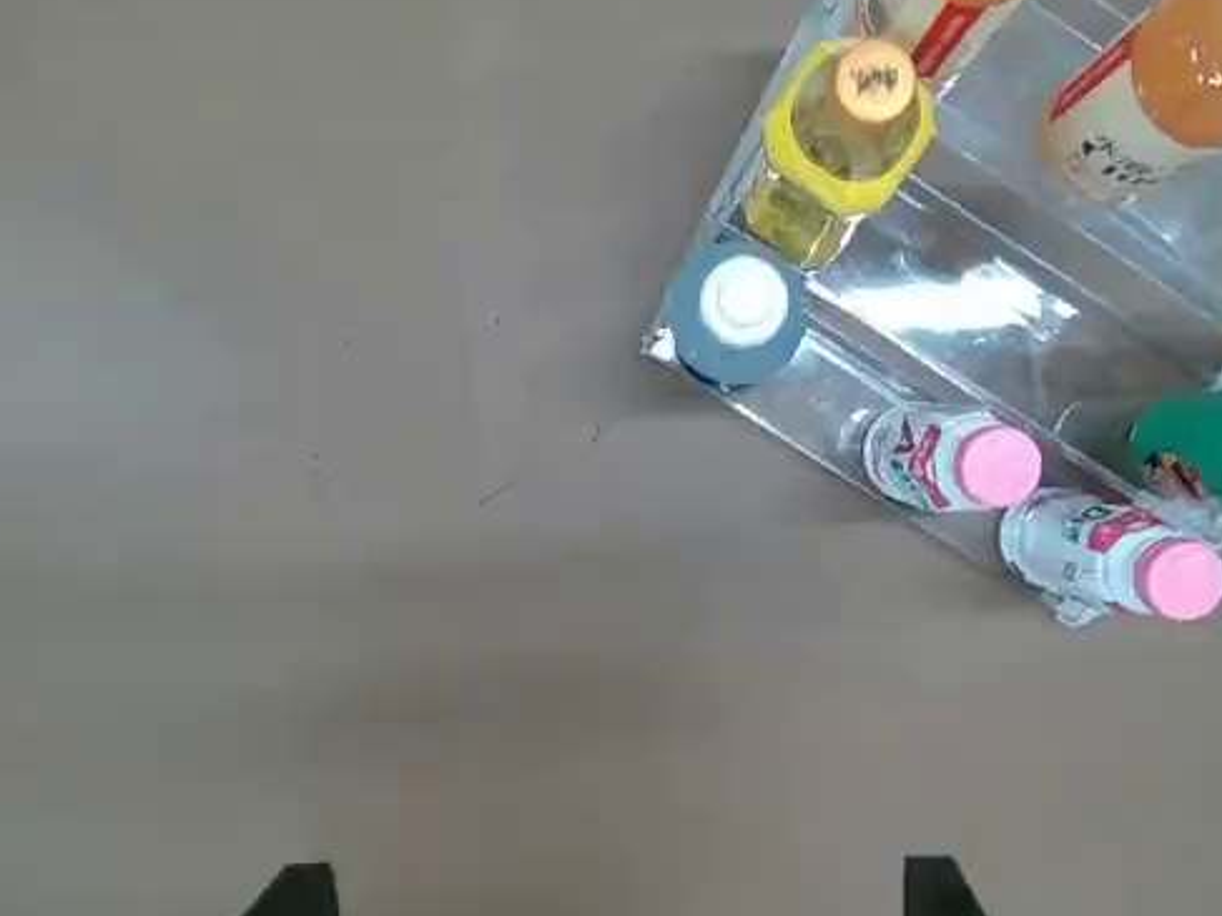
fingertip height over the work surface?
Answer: 513 mm.
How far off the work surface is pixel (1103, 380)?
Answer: 81 mm.
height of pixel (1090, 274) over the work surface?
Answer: 109 mm.
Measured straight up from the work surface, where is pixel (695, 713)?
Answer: 0 mm.
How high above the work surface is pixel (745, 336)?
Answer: 214 mm.
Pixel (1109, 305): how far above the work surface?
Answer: 95 mm.
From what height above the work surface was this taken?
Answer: 661 mm.
